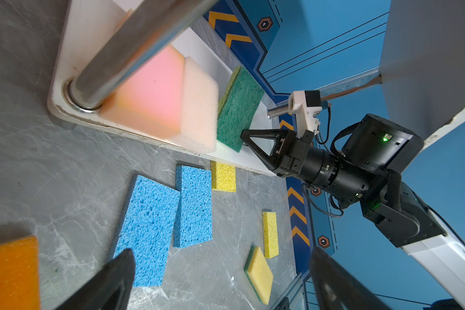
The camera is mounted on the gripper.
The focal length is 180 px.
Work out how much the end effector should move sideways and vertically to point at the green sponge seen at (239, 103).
0.031 m right, then 0.028 m up

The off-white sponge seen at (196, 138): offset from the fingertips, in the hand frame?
0.031 m left, then 0.004 m up, then 0.153 m forward

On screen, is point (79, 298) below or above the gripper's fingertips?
Below

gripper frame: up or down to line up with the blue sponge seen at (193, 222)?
Down

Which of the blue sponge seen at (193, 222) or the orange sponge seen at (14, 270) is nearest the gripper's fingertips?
The orange sponge

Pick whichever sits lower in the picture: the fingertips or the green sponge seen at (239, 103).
The fingertips

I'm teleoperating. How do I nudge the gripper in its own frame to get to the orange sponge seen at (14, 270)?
0.160 m left, then 0.048 m down, then 0.027 m forward

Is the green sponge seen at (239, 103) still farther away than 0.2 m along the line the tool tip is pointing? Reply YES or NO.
YES

